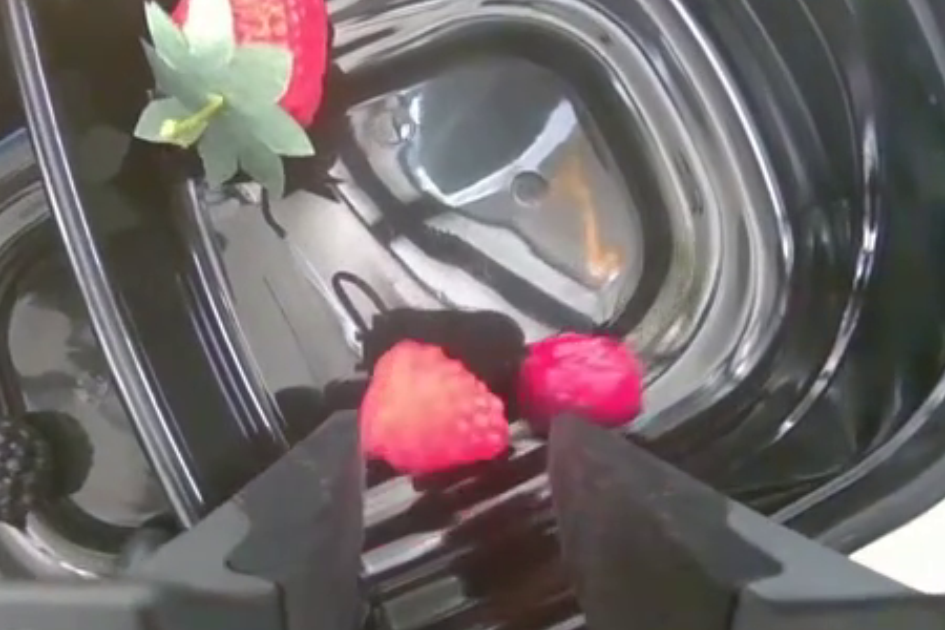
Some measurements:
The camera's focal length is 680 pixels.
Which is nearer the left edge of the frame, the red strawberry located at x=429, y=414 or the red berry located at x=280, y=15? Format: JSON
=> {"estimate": "the red berry"}
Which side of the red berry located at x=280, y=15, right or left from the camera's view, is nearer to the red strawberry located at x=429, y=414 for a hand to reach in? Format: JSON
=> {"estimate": "right"}
